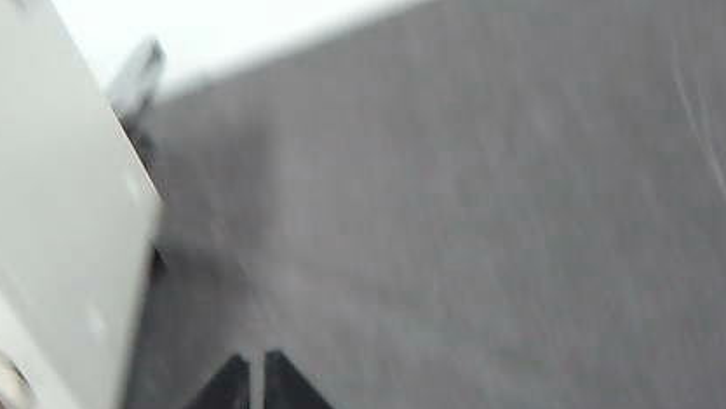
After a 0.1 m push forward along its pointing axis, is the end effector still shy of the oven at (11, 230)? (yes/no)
Yes.
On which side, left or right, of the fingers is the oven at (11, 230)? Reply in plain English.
From what I can see, left.
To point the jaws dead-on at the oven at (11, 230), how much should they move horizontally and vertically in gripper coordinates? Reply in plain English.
Go 0.097 m left and 0.057 m down.
